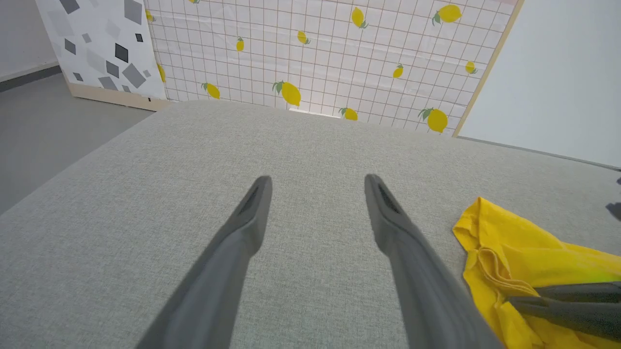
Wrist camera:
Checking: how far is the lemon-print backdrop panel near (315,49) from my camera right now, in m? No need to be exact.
about 0.83 m
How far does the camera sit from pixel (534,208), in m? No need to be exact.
about 0.29 m
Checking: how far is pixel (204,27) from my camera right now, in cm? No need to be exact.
about 84 cm
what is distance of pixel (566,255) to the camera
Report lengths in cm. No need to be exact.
about 19 cm
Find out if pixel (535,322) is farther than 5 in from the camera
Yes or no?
yes
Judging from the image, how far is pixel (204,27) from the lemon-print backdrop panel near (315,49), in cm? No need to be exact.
about 41 cm
